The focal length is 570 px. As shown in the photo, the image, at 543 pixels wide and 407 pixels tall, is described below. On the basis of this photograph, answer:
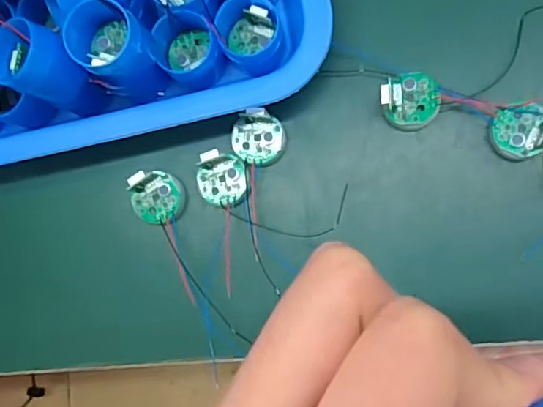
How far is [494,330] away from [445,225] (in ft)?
0.163

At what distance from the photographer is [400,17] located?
27.0 centimetres

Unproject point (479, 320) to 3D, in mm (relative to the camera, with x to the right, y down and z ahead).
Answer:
(91, 51, 249)

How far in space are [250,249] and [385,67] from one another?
4.16 inches

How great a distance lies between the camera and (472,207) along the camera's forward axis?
0.852 feet

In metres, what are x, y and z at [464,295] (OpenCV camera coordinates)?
(0.085, 0.040, 0.253)

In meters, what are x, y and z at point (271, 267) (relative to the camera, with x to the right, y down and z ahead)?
(0.000, 0.029, 0.256)

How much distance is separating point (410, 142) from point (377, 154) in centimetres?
1.6

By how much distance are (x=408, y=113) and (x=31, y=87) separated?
16.5cm

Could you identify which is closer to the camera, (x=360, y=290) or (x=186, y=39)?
(x=360, y=290)

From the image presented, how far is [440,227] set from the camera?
260 millimetres

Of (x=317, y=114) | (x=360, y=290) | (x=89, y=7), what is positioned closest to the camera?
(x=360, y=290)

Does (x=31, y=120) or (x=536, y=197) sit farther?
(x=31, y=120)

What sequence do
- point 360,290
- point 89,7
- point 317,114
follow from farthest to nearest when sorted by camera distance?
point 317,114 → point 89,7 → point 360,290

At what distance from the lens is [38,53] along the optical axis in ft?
0.777

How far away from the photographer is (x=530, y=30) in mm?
261

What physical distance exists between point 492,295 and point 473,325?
0.052ft

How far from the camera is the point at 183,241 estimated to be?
0.928 ft

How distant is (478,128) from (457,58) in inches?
1.33

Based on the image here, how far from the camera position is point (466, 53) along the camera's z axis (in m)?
0.265

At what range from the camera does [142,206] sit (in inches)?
11.02

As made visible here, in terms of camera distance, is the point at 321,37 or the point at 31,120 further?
the point at 31,120

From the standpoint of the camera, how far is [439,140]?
26.6 centimetres
